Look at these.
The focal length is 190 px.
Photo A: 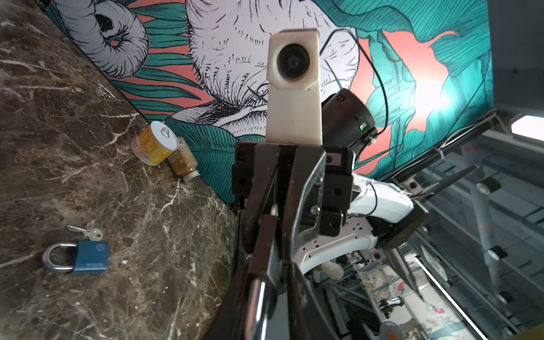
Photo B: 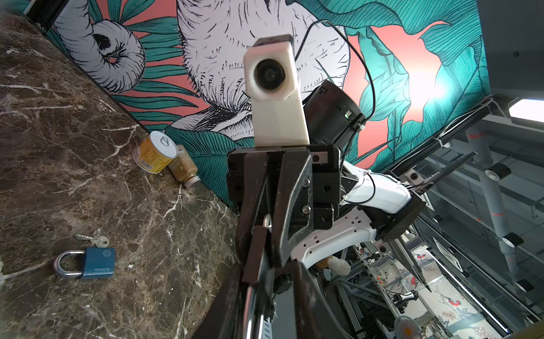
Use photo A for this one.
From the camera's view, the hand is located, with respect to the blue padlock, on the right.
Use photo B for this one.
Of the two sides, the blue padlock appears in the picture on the left.
